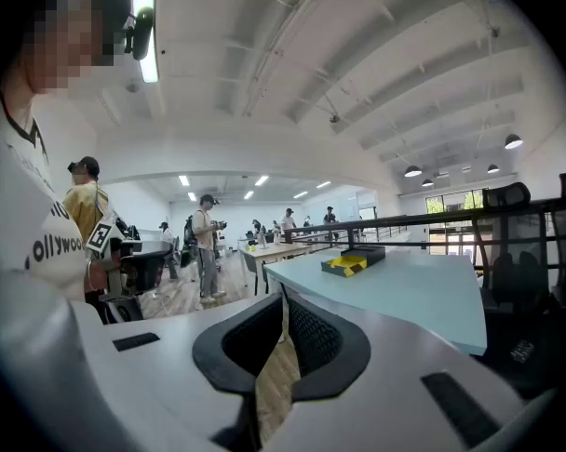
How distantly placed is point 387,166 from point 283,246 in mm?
6165

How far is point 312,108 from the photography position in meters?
2.317

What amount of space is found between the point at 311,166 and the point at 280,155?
808mm

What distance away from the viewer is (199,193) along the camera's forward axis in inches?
226.15

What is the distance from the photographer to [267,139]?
2.556m

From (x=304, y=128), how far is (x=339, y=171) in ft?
4.761

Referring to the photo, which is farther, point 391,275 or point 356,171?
point 356,171

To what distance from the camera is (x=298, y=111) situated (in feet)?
8.349

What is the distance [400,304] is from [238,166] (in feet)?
8.584

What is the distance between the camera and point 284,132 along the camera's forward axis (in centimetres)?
273.1

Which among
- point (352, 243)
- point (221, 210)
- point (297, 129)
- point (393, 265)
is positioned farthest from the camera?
point (221, 210)

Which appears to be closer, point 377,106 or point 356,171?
point 377,106

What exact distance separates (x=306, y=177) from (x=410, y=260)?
278.9 centimetres

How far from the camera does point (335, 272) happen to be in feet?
2.264

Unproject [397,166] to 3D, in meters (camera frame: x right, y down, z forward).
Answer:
(4.964, -2.582, 4.743)

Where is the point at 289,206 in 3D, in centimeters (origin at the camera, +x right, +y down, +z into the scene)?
(29.6, -85.3, 592.0)

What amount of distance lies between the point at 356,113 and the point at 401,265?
12.368ft

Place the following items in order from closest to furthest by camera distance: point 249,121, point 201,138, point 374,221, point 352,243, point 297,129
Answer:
point 374,221 < point 352,243 < point 201,138 < point 249,121 < point 297,129

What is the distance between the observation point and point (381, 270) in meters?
0.630

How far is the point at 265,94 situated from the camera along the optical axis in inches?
78.86

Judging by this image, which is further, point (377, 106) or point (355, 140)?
point (355, 140)

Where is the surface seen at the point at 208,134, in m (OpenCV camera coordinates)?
(-1.339, -1.620, 2.057)

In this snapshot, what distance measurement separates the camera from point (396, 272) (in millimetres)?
565
